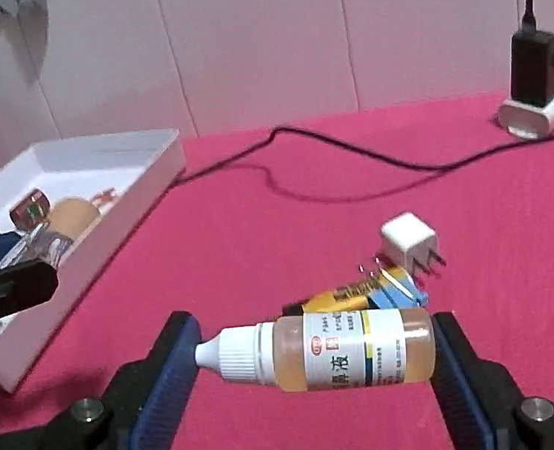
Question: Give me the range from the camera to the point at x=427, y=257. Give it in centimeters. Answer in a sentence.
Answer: In camera coordinates, the point at x=427, y=257 has a depth of 27.6cm.

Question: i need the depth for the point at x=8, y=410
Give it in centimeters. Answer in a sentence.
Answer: Seen from the camera, the point at x=8, y=410 lies at a depth of 25.5cm.

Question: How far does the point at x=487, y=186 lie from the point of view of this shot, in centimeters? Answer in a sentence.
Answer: Looking through the camera, the point at x=487, y=186 is about 33.5cm away.

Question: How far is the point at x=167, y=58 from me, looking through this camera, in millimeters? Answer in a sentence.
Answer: The point at x=167, y=58 appears at a camera distance of 486mm.

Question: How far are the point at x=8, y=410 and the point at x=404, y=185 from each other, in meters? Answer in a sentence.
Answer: The vector from the point at x=8, y=410 to the point at x=404, y=185 has a length of 0.347m.

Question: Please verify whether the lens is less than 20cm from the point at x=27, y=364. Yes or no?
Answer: No.

